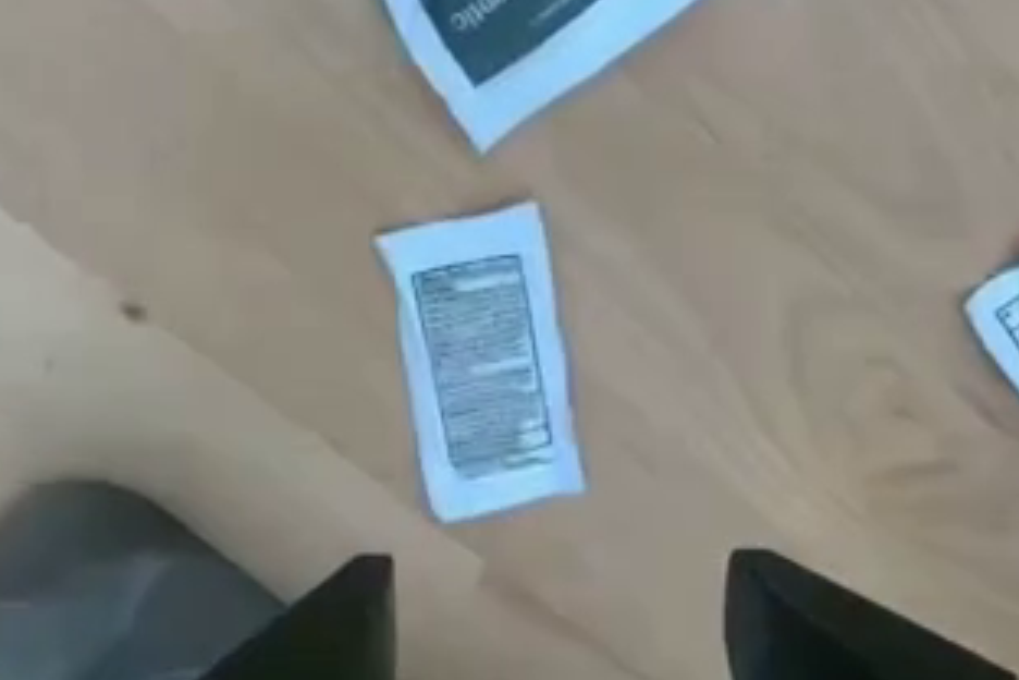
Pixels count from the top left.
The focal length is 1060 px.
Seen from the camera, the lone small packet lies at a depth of 0.211 meters.
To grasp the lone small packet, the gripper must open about 0.032 meters.
